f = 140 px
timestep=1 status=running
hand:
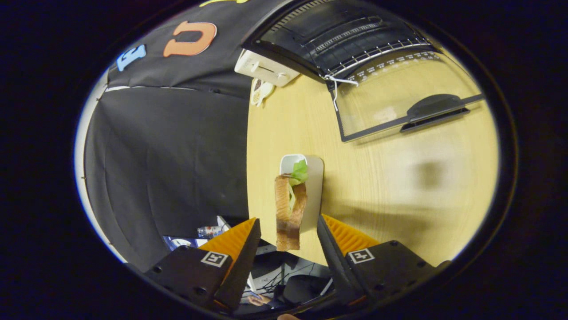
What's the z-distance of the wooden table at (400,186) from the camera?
It's about 0.134 metres away.
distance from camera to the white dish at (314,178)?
The white dish at (314,178) sits about 0.217 metres away.
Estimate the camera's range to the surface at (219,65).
Close to 0.469 metres.
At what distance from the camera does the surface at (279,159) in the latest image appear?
0.346 metres from the camera.
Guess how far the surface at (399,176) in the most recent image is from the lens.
Around 0.137 metres.
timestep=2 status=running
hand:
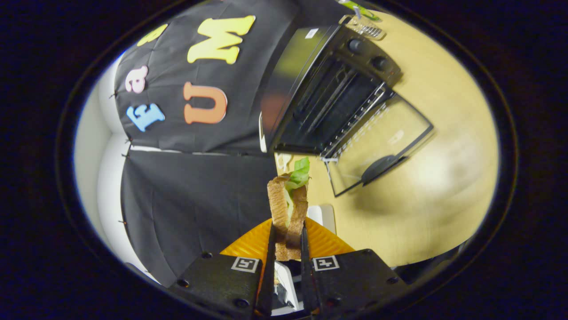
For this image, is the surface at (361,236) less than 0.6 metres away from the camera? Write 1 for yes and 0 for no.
1
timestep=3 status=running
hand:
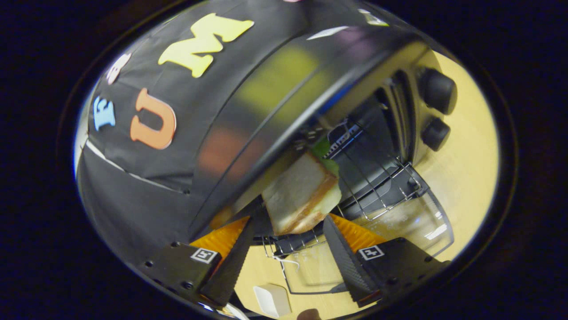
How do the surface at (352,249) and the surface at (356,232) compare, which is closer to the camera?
The surface at (352,249) is the nearer one.
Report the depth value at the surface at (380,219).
Estimated at 0.152 metres.
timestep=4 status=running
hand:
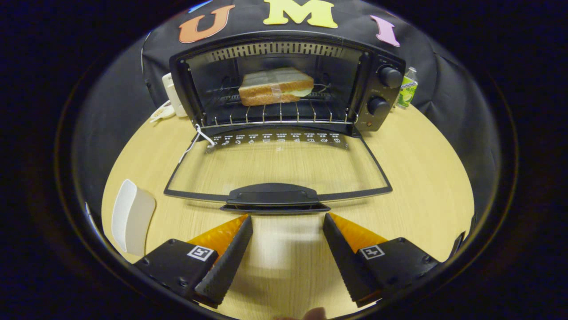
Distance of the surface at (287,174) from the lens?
Its depth is about 0.186 metres.
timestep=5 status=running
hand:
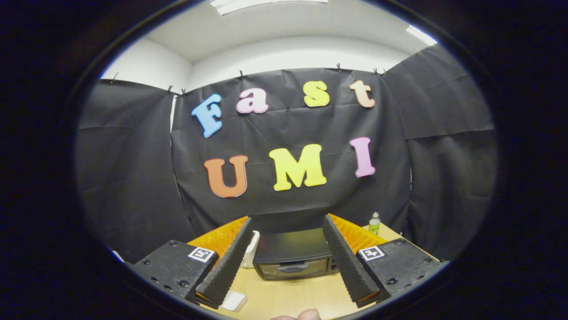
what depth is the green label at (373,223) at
0.538 metres.
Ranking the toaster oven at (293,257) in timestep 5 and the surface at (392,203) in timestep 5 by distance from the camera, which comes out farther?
The surface at (392,203) in timestep 5 lies farther out.
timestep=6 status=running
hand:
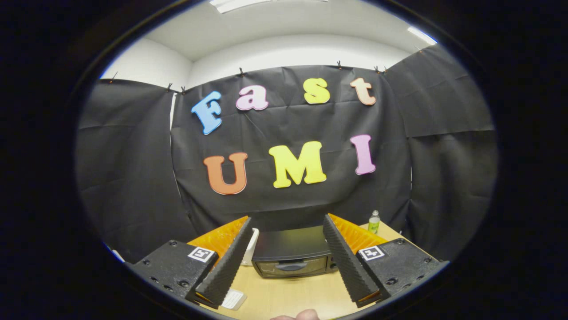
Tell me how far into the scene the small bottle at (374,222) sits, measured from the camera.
About 0.535 metres from the camera.
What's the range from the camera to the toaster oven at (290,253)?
Looks like 0.394 metres.
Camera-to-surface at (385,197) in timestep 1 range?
0.146 metres, roughly.
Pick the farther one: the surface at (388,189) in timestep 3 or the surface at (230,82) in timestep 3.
The surface at (230,82) in timestep 3, by depth.
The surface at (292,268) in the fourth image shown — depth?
About 0.100 metres.
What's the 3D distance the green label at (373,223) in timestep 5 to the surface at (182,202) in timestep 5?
I'd say 1.198 metres.
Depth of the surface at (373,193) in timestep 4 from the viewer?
Estimated at 0.136 metres.
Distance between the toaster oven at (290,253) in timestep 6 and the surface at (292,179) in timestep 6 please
I'd say 0.540 metres.
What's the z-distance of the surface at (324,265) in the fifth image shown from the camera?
It's roughly 0.364 metres from the lens.
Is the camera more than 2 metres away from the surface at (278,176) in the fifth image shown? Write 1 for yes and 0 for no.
0
